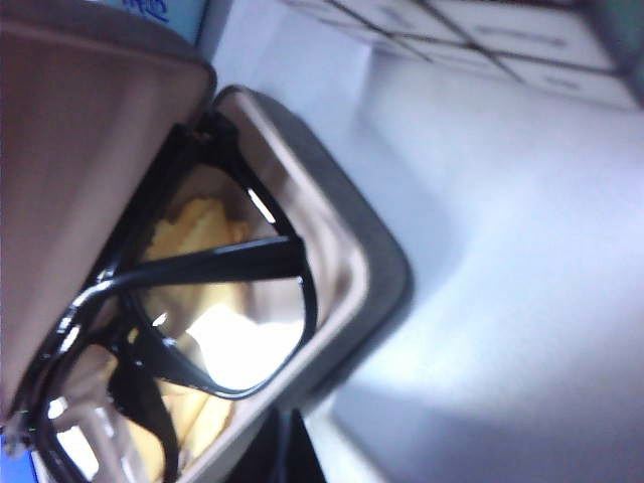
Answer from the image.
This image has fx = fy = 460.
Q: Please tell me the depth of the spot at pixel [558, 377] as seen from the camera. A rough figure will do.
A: 7cm
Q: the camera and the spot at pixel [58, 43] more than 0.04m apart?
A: Yes
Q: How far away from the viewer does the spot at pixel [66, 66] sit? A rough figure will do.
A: 7cm
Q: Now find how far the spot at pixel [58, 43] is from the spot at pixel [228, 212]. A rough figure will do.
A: 6cm
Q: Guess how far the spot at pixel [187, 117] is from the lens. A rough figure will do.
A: 10cm
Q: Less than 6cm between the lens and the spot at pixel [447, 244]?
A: No
